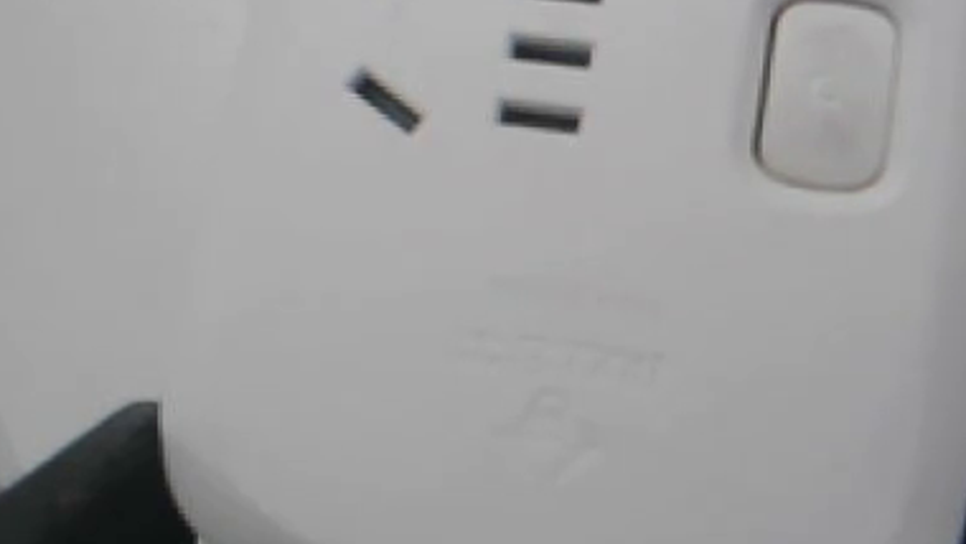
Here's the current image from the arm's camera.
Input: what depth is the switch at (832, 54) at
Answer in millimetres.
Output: Roughly 102 millimetres.
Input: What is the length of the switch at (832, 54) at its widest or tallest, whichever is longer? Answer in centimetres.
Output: Roughly 1.6 centimetres.
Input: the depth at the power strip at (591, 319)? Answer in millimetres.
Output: Roughly 97 millimetres.
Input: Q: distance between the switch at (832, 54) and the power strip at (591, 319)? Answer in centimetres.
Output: Roughly 2.9 centimetres.
